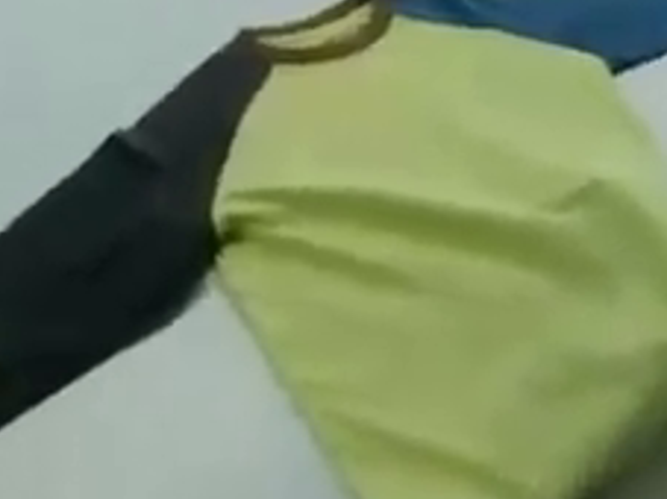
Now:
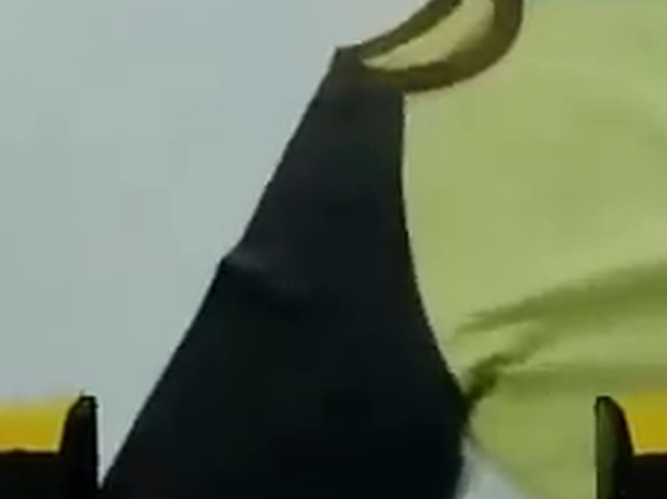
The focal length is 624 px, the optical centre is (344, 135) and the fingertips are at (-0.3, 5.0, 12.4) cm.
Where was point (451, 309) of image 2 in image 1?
[231, 185]
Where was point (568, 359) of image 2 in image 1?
[297, 235]
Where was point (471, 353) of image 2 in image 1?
[227, 210]
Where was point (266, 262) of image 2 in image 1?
[142, 140]
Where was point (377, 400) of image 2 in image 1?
[170, 230]
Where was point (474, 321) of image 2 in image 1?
[240, 193]
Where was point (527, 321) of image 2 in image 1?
[275, 203]
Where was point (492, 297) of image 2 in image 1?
[259, 184]
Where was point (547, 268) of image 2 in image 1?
[305, 177]
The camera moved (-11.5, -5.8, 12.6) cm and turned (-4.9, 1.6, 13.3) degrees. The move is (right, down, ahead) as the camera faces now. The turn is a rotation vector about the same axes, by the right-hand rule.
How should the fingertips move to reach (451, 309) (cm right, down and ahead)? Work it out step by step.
In image 1: (231, 185)
Lens distortion: small
Corrected for the turn = (231, 185) rotated by (4.9, -1.6, -13.3) degrees = (222, 159)
Parallax in x = 222 − 451 = -229 px
Pixels from centre = 222 − 344 = -122 px
Depth = (focal length × move right − pixels from centre × move ahead) ÷ parallax = (624 × (-11.5) − (-122) × 12.6) ÷ (-229) = (-7176 − (-1537.2)) ÷ (-229) = -5638.8 ÷ (-229) = 24.6 cm
Right of the camera ≈ 4.3 cm
Down from the camera ≈ 7.2 cm
From the fingertips = (right, down, depth) − fingertips = (4.3, 7.2, 24.6) − (-0.3, 5.0, 12.4) = (4.6, 2.2, 12.2) cm
Between the fingers? no
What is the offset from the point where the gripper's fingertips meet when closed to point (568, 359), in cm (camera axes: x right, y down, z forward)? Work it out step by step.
In image 1: (297, 235)
Lens distortion: too large to triangulate
Depth by eye ≈ 22.9 cm
Right of the camera ≈ 9.0 cm
Down from the camera ≈ 9.1 cm
From the fingertips = (right, down, depth) − fingertips = (9.0, 9.1, 22.9) − (-0.3, 5.0, 12.4) = (9.3, 4.1, 10.5) cm
Between the fingers? no
